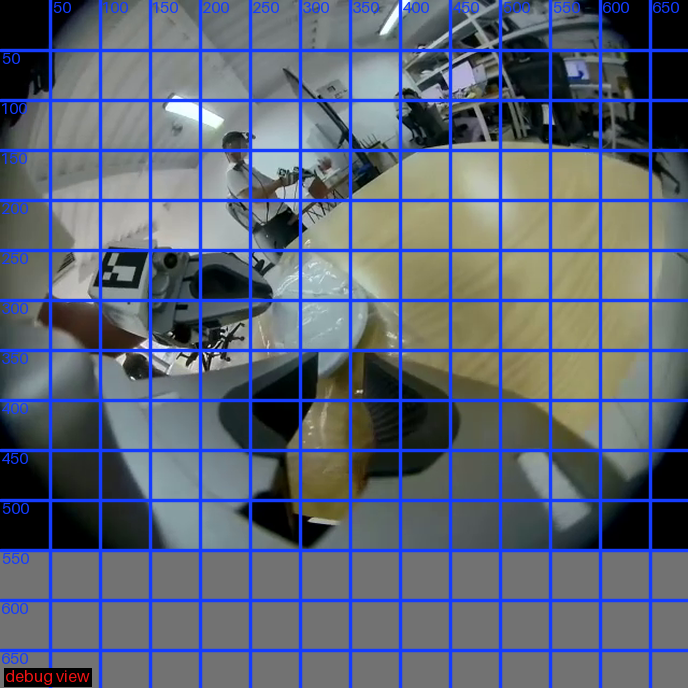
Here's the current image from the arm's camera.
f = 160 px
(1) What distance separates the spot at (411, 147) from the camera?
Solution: It's roughly 263.6 cm from the lens.
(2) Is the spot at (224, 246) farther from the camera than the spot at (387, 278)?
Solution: Yes
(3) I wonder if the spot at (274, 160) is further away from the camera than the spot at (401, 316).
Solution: Yes
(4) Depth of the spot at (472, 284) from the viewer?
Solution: Estimated at 10.1 cm.
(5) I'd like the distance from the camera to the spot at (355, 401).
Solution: That's 9.6 cm.
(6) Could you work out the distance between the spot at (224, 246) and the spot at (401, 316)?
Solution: Somewhere around 398.2 cm.
